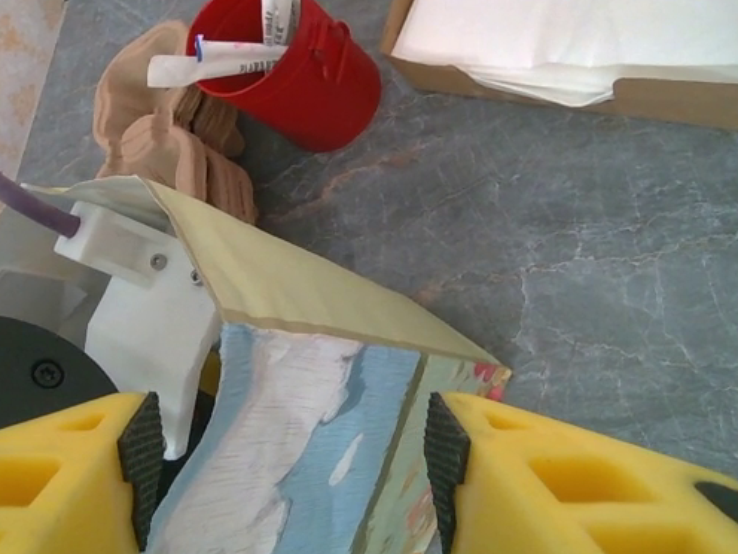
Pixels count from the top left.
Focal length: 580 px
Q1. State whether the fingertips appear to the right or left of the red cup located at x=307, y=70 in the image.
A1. left

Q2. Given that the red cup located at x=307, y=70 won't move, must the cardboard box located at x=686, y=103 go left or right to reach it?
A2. left

